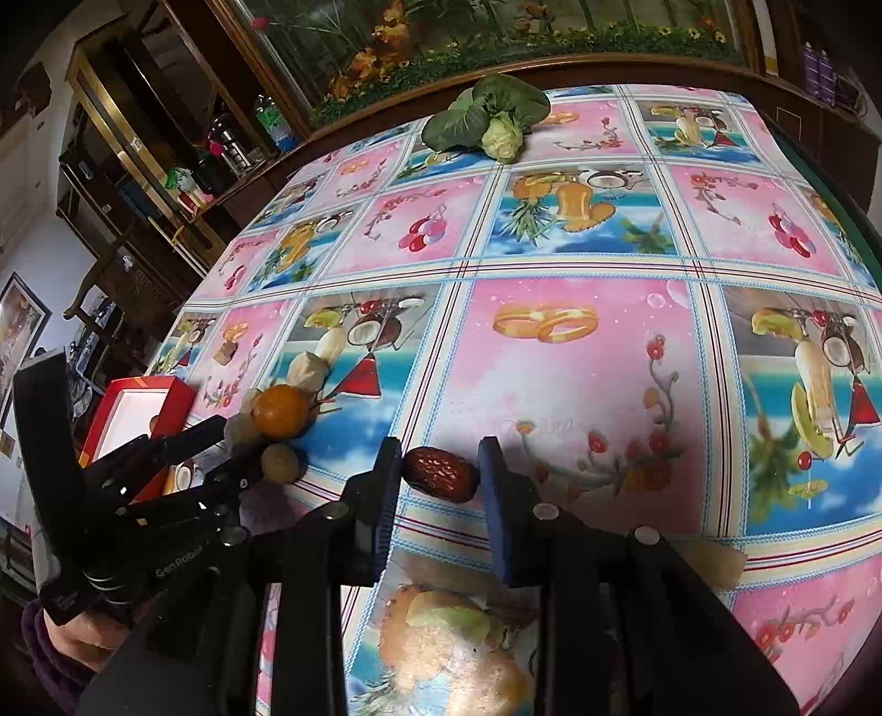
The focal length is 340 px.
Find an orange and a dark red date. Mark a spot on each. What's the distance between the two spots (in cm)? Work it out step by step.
Orange: at (280, 411), depth ≈ 16.9 cm
Dark red date: at (441, 474), depth ≈ 11.0 cm
Offset across the image ≈ 8.7 cm
Depth offset = 16.9 − 11.0 = 5.9 cm
Distance = √(offset across the image² + depth offset²) = √(8.7² + 5.9²) = 10.5 cm
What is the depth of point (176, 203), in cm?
144.2
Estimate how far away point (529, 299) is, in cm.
17.4
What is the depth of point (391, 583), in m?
0.12
